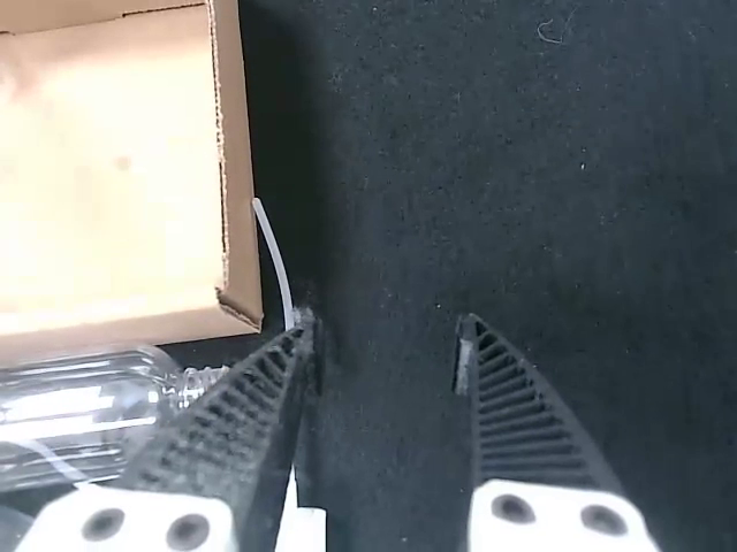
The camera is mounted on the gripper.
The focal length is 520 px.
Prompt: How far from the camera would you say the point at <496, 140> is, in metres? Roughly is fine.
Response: about 0.20 m

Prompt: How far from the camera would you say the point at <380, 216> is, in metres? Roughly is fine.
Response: about 0.19 m

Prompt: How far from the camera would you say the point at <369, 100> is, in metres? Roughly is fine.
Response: about 0.20 m

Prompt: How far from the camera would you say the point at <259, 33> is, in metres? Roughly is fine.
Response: about 0.22 m

